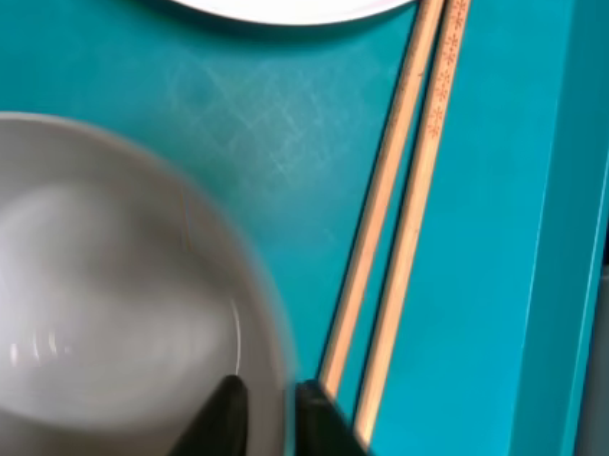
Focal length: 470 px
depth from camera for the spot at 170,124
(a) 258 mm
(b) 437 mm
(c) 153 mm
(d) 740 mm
c

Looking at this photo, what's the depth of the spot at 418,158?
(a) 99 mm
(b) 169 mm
b

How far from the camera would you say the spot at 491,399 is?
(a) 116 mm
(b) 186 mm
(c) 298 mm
b

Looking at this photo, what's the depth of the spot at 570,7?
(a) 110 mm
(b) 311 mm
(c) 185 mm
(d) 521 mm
c

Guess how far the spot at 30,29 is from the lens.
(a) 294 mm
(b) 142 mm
b

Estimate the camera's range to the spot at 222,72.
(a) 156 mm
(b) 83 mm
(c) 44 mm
a

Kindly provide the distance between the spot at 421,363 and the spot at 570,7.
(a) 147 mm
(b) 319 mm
a

